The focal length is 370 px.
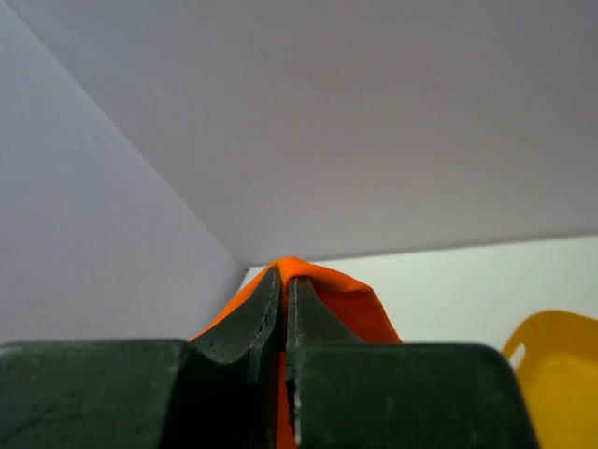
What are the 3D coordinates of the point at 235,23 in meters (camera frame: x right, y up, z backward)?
(-0.110, 0.343, -0.619)

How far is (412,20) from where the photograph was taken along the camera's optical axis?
1.752 feet

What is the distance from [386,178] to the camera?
0.78 metres

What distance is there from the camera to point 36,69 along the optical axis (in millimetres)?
752

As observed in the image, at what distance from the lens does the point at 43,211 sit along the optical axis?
0.74m

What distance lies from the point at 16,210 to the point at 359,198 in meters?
0.70

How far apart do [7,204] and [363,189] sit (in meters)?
0.71

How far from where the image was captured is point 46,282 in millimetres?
733

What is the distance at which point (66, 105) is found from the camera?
0.80m

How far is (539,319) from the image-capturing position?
0.56 metres

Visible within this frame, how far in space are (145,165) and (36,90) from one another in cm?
27.2

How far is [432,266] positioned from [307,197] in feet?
1.10

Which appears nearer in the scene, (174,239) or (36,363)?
(36,363)

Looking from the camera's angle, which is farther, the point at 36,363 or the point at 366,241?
the point at 366,241

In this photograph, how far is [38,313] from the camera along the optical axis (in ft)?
2.36

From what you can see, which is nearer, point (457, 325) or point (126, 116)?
point (457, 325)

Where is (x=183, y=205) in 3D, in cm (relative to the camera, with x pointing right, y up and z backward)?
(-32.9, 6.1, -103.7)
